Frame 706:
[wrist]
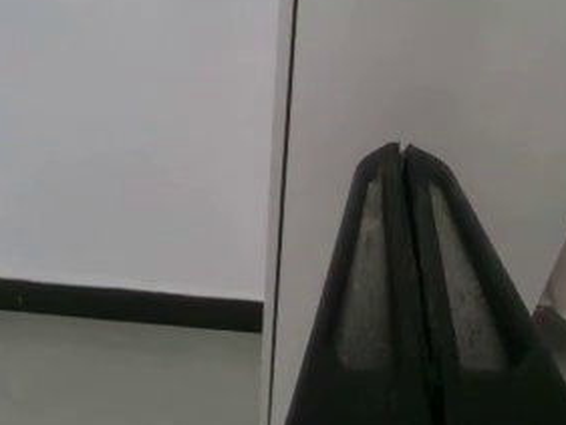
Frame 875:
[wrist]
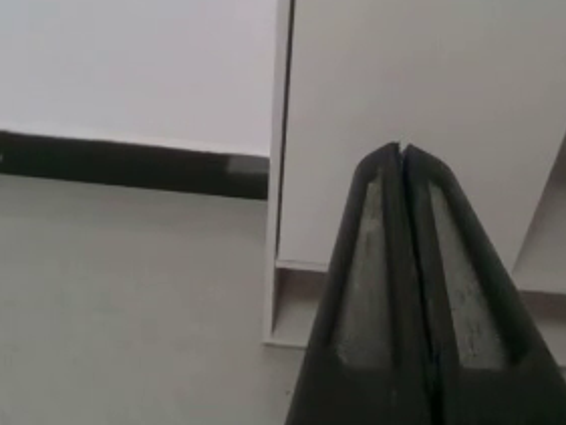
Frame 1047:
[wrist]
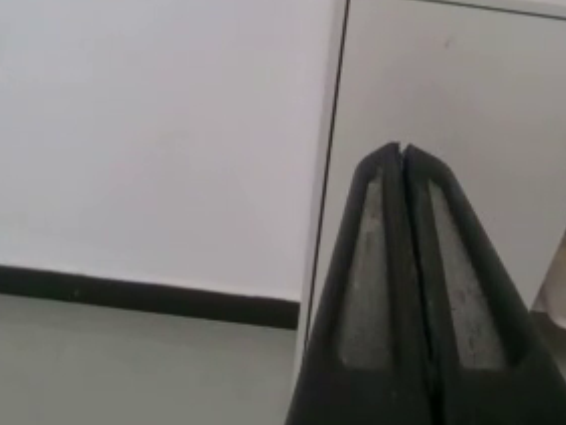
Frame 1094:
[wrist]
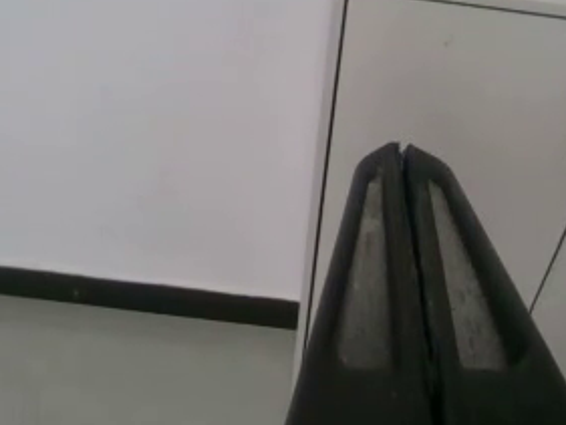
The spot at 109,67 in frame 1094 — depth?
86.7 cm
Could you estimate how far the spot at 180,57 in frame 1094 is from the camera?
84.5 cm
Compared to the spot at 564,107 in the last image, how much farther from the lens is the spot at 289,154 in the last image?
40.3 cm
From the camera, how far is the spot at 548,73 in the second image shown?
49.3 cm
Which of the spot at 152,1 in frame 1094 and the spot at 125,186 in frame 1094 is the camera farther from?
The spot at 125,186 in frame 1094
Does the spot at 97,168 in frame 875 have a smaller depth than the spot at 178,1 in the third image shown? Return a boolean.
False
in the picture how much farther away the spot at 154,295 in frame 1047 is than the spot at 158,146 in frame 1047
19.9 cm
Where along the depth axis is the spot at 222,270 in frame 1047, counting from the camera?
109.1 cm
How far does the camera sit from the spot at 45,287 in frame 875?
81.3 cm
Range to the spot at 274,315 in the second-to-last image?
113.8 cm
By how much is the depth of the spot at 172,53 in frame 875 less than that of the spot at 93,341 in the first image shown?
20.8 cm
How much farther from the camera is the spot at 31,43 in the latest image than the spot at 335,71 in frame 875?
36.2 cm
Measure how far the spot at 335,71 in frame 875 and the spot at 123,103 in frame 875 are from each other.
43.8 cm
